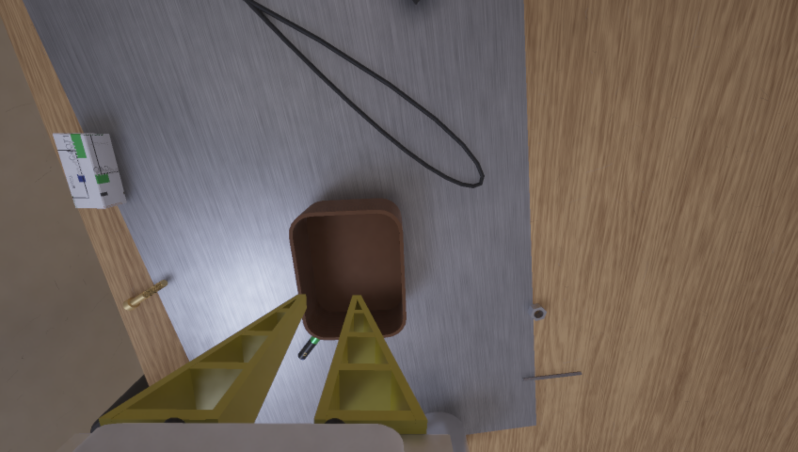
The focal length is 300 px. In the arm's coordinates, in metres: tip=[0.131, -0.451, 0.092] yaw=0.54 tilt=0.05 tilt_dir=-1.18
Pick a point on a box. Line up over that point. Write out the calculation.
Box: pixel (90, 169)
Where the gripper would land: (363, 213)
Gap right in the image ≈ -0.236 m
Gap up in the image ≈ 0.039 m
Image right, in the arm's axes = (cos(yaw), sin(yaw)) = (cos(0.54), sin(0.54)) = (0.858, 0.514)
Image up, in the arm's axes = (-sin(yaw), cos(yaw)) = (-0.514, 0.858)
Move = gap right × image right + gap up × image up = -0.236 × (0.858, 0.514) + 0.039 × (-0.514, 0.858) = (-0.223, -0.088) m
Target = tip + move = (0.131, -0.451) + (-0.223, -0.088) = (-0.092, -0.539) m
Distance to move = √((-0.223)² + (-0.088)²) = 0.240 m
Lined up before moving (within 0.02 m)? 0.240 ≥ 0.02, so no
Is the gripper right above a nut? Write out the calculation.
Nut: pixel (539, 314)
Where the gripper would land: (363, 213)
Gap right in the image ≈ 0.199 m
Gap up in the image ≈ -0.113 m
Image right, in the arm's axes = (cos(yaw), sin(yaw)) = (cos(0.54), sin(0.54)) = (0.858, 0.514)
Image up, in the arm's axes = (-sin(yaw), cos(yaw)) = (-0.514, 0.858)
Move = gap right × image right + gap up × image up = 0.199 × (0.858, 0.514) + (-0.113) × (-0.514, 0.858) = (0.229, 0.005) m
Target = tip + move = (0.131, -0.451) + (0.229, 0.005) = (0.360, -0.446) m
Distance to move = √(0.229² + 0.005²) = 0.229 m
Lined up (within 0.02 m)? 0.229 ≥ 0.02, so no
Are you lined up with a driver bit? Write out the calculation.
Driver bit: pixel (551, 376)
Where the gripper would land: (363, 213)
Gap right in the image ≈ 0.230 m
Gap up in the image ≈ -0.201 m
Image right, in the arm's axes = (cos(yaw), sin(yaw)) = (cos(0.54), sin(0.54)) = (0.858, 0.514)
Image up, in the arm's axes = (-sin(yaw), cos(yaw)) = (-0.514, 0.858)
Move = gap right × image right + gap up × image up = 0.230 × (0.858, 0.514) + (-0.201) × (-0.514, 0.858) = (0.301, -0.054) m
Target = tip + move = (0.131, -0.451) + (0.301, -0.054) = (0.432, -0.505) m
Distance to move = √(0.301² + (-0.054)²) = 0.306 m
Lined up (within 0.02 m)? 0.306 ≥ 0.02, so no
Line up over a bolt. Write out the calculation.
Bolt: pixel (143, 296)
Where the gripper would land: (363, 213)
Gap right in the image ≈ -0.231 m
Gap up in the image ≈ -0.095 m
Image right, in the arm's axes = (cos(yaw), sin(yaw)) = (cos(0.54), sin(0.54)) = (0.858, 0.514)
Image up, in the arm's axes = (-sin(yaw), cos(yaw)) = (-0.514, 0.858)
Move = gap right × image right + gap up × image up = -0.231 × (0.858, 0.514) + (-0.095) × (-0.514, 0.858) = (-0.149, -0.200) m
Target = tip + move = (0.131, -0.451) + (-0.149, -0.200) = (-0.018, -0.651) m
Distance to move = √((-0.149)² + (-0.200)²) = 0.249 m
Lined up before moving (within 0.02 m)? 0.249 ≥ 0.02, so no
